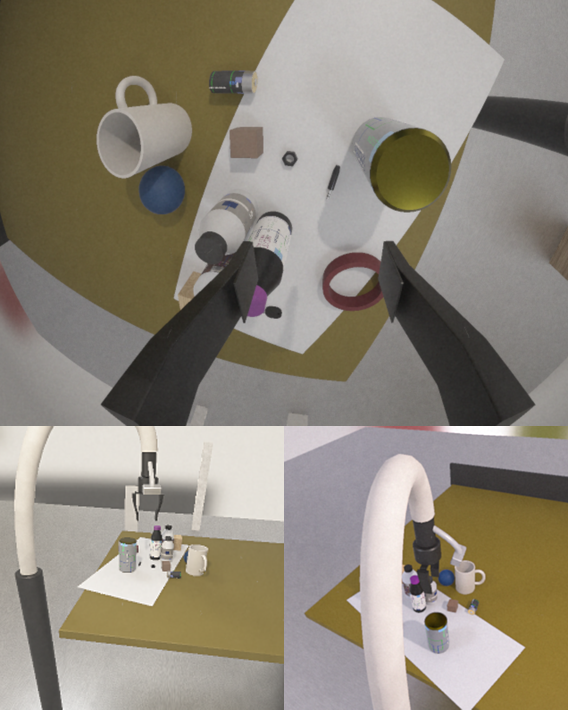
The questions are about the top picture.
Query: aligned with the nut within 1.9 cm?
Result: No
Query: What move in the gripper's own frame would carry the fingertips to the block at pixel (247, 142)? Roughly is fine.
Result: 8 cm left / 3 cm up / 16 cm forward
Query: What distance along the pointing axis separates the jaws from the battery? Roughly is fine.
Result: ~17 cm
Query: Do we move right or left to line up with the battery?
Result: Left
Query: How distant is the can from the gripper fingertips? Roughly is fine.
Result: ~10 cm
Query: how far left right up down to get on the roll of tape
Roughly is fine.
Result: 4 cm right / 12 cm down
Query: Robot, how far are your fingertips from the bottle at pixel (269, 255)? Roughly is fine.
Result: ~12 cm
